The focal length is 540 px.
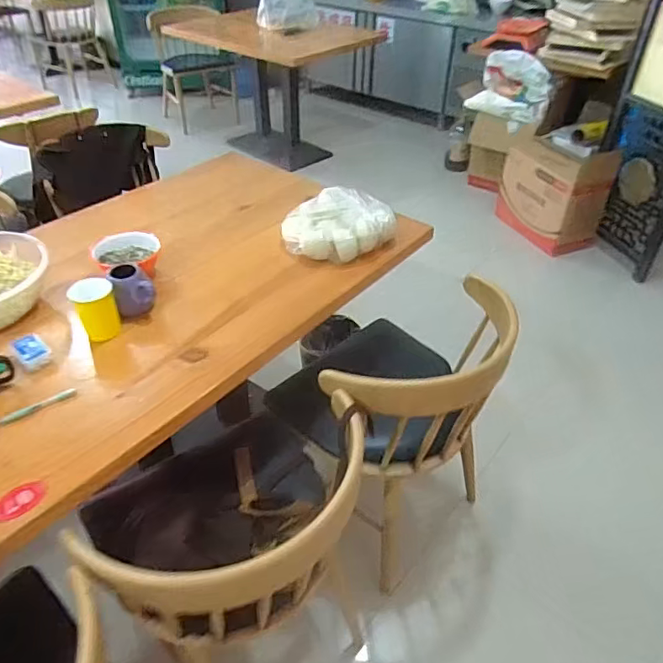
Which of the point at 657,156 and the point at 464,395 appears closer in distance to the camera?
the point at 464,395

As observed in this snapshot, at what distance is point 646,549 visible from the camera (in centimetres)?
158.7

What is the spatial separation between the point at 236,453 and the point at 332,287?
43.9 cm

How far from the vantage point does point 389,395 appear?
43.21 inches

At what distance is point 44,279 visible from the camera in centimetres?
119.8

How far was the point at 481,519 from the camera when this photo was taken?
158.5 cm

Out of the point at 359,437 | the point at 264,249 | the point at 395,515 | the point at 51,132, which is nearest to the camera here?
the point at 359,437

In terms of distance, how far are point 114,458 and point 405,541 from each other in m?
0.943

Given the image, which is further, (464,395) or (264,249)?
(264,249)

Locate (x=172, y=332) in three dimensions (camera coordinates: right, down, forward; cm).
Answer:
(-32.8, 0.3, 112.5)

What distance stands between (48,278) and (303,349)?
901mm

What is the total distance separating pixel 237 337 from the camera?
3.737 feet

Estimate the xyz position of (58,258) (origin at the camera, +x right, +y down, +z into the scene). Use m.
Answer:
(-0.635, -0.169, 1.267)

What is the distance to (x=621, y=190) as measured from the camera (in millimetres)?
2551

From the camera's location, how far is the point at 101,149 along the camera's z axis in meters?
2.034

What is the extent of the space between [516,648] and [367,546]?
18.06 inches

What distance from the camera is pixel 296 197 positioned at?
5.172ft

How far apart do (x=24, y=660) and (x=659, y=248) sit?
9.050 ft

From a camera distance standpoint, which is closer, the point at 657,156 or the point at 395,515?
the point at 395,515

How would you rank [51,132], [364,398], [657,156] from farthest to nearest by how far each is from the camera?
[657,156], [51,132], [364,398]

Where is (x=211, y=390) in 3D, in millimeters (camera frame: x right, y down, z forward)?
(-230, 114, 1044)

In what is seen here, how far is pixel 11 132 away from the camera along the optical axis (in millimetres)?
2018

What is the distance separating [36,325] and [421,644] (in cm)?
124.3
